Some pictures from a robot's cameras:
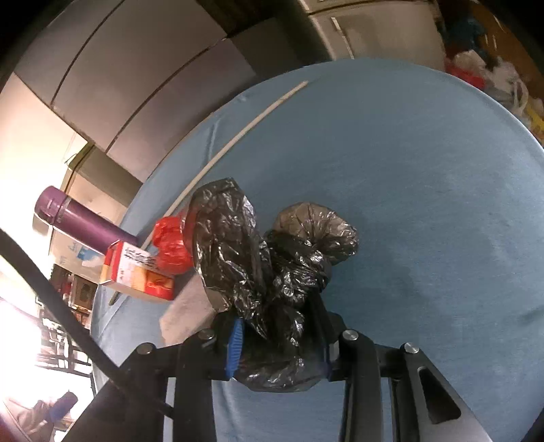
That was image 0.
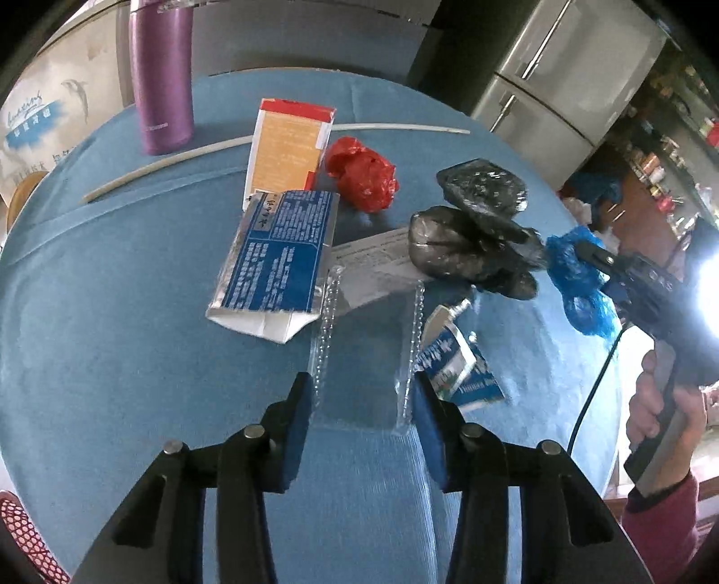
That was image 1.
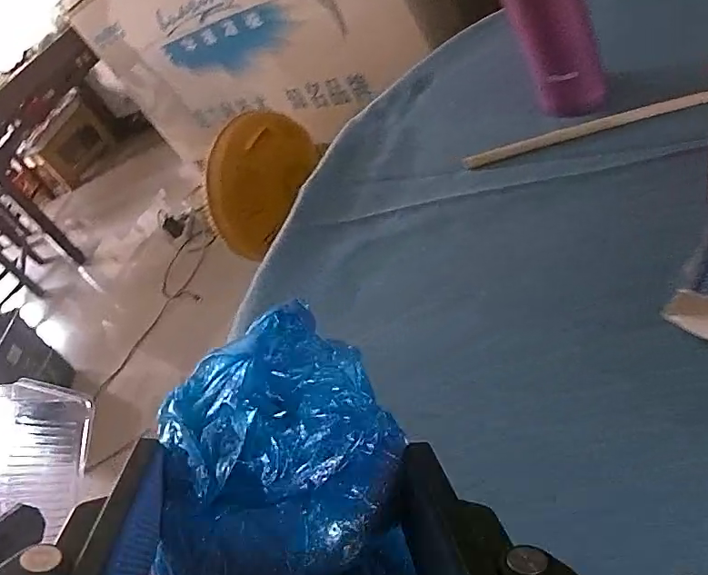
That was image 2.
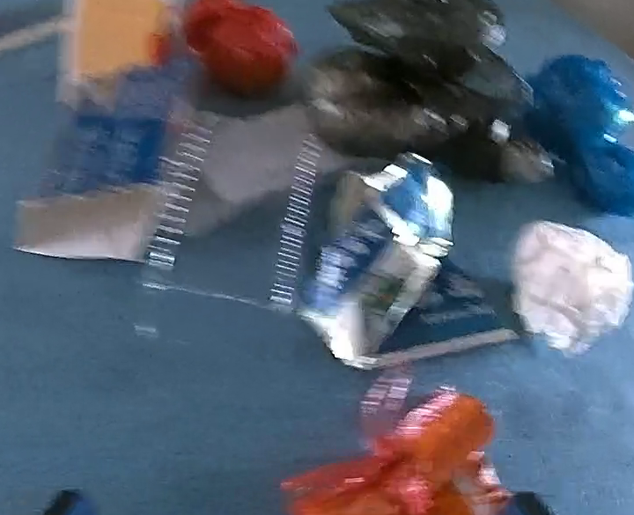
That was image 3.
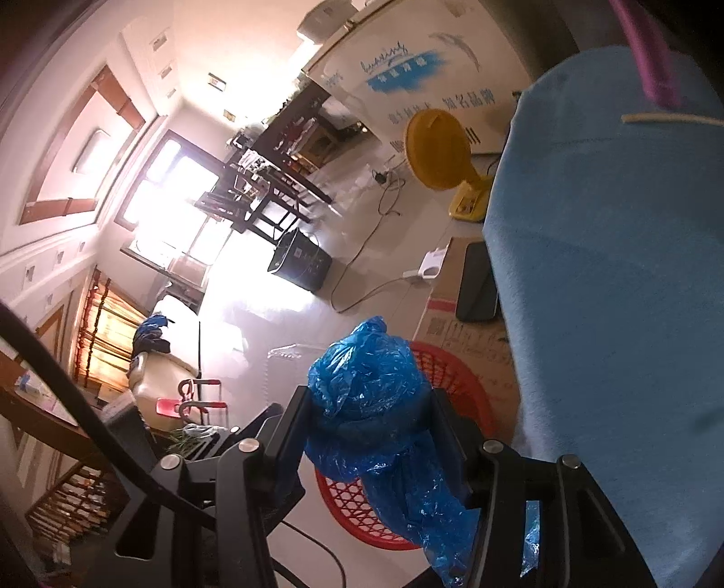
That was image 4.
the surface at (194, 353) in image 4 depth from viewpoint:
305 cm
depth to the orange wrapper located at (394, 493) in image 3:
14 cm
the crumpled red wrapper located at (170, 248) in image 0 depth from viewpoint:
18 cm
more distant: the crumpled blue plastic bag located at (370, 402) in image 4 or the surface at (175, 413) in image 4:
the surface at (175, 413) in image 4
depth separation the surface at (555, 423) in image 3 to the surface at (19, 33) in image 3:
11 cm
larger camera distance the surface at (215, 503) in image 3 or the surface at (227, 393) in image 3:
the surface at (227, 393) in image 3
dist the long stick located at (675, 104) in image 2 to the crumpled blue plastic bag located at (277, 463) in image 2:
42 cm
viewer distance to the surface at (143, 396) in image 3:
17 cm
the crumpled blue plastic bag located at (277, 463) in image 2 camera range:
10 cm
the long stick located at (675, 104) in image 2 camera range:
37 cm
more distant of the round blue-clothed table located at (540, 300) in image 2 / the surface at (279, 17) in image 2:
the surface at (279, 17) in image 2
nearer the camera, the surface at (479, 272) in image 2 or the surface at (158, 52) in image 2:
the surface at (479, 272) in image 2
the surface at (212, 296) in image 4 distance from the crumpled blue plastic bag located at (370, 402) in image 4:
455 cm
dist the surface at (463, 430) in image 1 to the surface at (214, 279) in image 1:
16 cm
